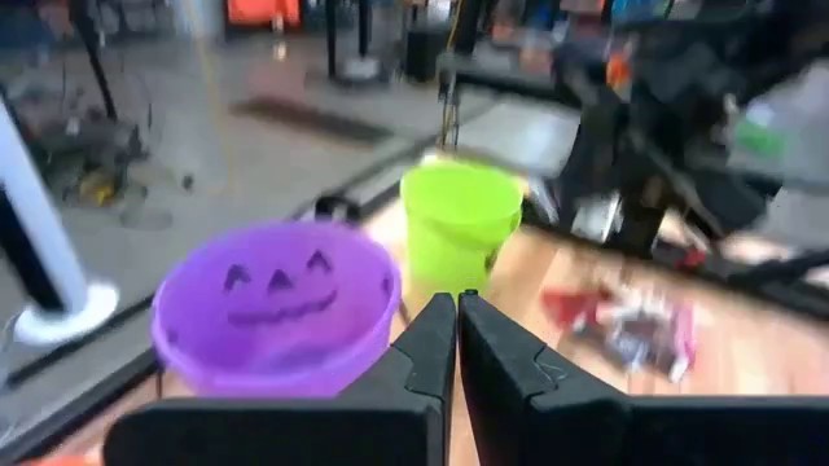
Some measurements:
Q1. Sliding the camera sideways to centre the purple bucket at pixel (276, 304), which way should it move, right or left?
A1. left

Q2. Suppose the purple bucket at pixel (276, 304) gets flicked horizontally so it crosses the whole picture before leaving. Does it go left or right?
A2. right

